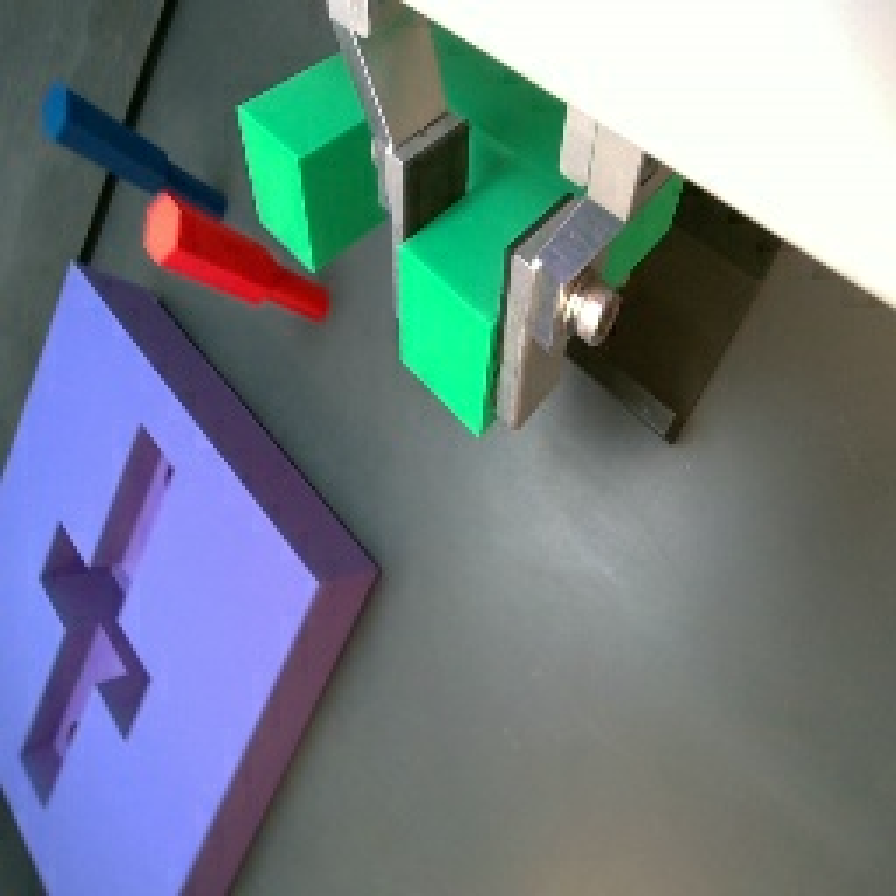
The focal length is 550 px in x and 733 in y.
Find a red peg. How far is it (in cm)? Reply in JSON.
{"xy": [180, 239], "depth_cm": 22.0}
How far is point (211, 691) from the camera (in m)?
0.265
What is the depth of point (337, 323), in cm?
30.6
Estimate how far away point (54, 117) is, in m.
0.262
